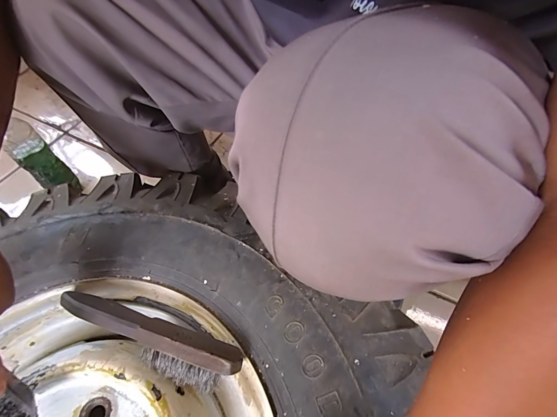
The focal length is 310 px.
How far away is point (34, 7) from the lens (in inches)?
9.74

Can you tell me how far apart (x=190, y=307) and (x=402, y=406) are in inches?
9.49

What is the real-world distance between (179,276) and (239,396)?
5.88 inches

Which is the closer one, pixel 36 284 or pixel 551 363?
pixel 551 363

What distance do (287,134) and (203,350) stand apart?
0.28m

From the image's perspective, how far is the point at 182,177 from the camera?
466mm

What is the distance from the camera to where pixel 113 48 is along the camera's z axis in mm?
267

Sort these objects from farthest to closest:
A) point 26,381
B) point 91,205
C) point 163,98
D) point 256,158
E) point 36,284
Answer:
point 91,205 > point 36,284 > point 26,381 > point 163,98 > point 256,158

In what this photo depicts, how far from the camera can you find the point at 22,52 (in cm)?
27.7

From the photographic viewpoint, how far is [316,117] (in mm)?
106

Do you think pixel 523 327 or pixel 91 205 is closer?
pixel 523 327

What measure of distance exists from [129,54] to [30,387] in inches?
14.23

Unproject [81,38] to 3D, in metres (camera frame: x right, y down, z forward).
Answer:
(-0.164, -0.142, 0.260)

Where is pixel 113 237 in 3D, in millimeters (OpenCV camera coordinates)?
(-210, 37, 399)

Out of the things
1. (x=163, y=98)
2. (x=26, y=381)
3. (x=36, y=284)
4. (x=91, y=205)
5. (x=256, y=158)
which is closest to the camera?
(x=256, y=158)

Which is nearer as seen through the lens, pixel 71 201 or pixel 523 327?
pixel 523 327

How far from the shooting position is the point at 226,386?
13.90 inches

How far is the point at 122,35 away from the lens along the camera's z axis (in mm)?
268

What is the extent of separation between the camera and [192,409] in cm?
32.5

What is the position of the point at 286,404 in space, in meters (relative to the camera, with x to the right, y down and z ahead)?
(0.007, 0.185, 0.295)

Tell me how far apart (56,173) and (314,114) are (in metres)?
0.73

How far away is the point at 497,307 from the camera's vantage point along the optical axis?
0.14 metres

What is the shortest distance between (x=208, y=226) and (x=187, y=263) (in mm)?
50
